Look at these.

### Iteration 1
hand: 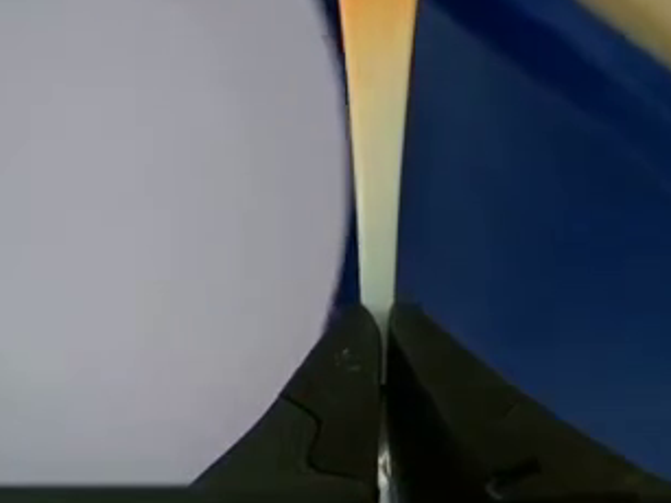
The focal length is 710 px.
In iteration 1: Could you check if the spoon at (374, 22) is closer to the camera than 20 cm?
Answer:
yes
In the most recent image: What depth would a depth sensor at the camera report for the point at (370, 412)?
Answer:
about 7.3 cm

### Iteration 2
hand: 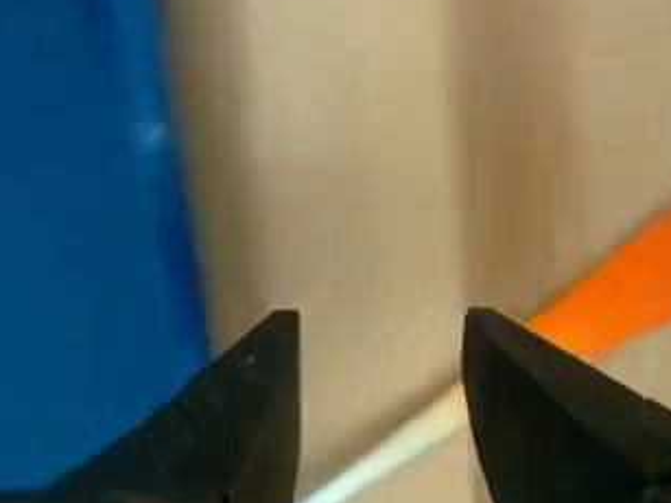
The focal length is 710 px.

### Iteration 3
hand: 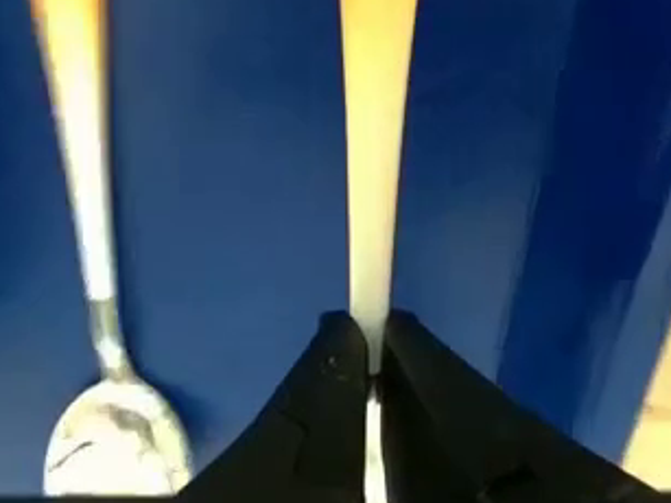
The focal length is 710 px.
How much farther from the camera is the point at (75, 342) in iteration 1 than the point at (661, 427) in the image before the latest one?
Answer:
19.2 cm
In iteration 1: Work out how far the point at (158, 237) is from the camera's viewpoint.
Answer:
about 24.4 cm

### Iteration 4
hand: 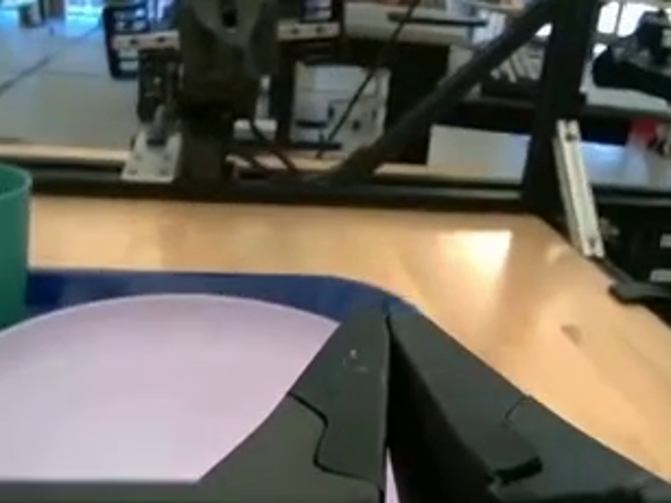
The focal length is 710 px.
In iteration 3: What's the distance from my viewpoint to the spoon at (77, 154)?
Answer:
about 13.4 cm
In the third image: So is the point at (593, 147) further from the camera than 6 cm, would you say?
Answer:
yes
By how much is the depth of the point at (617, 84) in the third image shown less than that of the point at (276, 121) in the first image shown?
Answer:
10.2 cm
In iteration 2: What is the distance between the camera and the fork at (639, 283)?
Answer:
about 15.3 cm
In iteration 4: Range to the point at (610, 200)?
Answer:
about 78.8 cm
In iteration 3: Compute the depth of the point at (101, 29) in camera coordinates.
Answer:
about 12.5 cm
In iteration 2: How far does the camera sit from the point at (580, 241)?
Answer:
about 15.2 cm
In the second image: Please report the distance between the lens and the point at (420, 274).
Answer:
about 15.6 cm
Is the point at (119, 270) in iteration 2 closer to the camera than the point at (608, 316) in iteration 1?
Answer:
yes
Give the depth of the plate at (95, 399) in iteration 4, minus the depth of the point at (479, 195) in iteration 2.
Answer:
23.3 cm
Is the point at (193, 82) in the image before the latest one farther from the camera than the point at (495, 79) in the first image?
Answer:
no
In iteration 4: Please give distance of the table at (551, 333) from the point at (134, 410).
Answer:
about 30.5 cm
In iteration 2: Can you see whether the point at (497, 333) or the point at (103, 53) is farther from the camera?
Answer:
the point at (103, 53)
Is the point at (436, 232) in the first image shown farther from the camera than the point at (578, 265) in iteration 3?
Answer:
yes
